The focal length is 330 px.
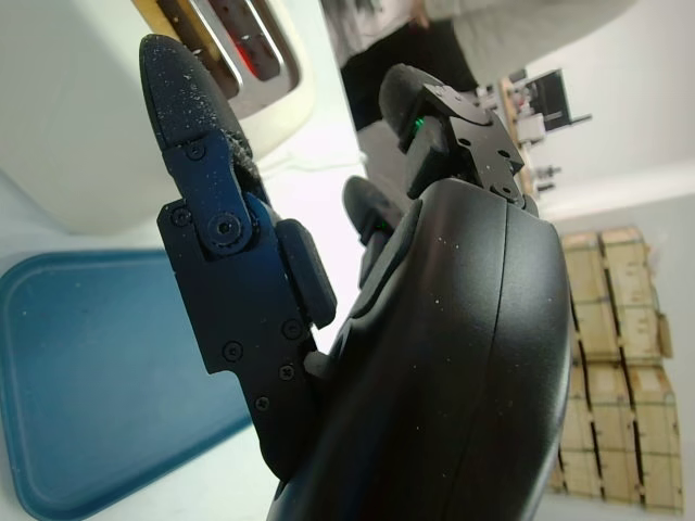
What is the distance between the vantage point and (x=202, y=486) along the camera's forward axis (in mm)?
284

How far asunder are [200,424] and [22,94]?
27.4 centimetres

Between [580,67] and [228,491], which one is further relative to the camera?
[580,67]

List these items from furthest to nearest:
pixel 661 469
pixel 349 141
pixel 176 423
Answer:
1. pixel 661 469
2. pixel 349 141
3. pixel 176 423

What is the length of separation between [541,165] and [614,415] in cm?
253.4

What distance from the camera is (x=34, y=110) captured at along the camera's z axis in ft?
0.583

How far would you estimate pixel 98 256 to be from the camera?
0.825ft

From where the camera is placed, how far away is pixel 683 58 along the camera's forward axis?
2.477m

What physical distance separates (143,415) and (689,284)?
400.2 centimetres

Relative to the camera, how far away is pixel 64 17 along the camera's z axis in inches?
5.63

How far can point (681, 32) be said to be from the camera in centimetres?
243.5

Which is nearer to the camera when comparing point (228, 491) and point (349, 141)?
point (228, 491)

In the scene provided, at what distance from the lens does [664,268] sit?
2782 millimetres

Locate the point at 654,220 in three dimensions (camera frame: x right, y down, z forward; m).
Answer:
(2.747, -0.292, 2.760)

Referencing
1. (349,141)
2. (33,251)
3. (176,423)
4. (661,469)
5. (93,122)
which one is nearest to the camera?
(93,122)

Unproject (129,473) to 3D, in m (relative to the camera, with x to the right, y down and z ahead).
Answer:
(-0.156, 0.165, 0.242)

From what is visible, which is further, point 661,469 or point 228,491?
point 661,469

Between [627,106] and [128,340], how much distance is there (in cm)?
390.3

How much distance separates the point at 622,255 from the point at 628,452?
1.819 m

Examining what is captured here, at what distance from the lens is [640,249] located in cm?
288.8

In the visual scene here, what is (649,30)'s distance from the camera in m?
2.548

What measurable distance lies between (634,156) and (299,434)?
12.835ft

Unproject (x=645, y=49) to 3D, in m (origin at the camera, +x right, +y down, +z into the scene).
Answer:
(2.571, -1.707, 2.596)
